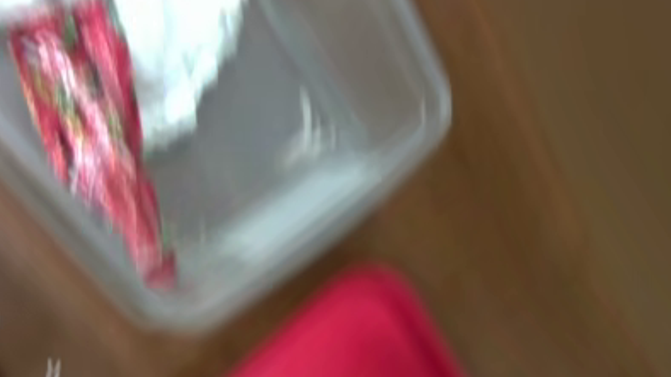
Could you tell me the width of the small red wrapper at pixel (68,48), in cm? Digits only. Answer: 4.7
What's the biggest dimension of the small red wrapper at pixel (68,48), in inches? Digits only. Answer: 4.9
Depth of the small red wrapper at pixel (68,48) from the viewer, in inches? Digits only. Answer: 10.1
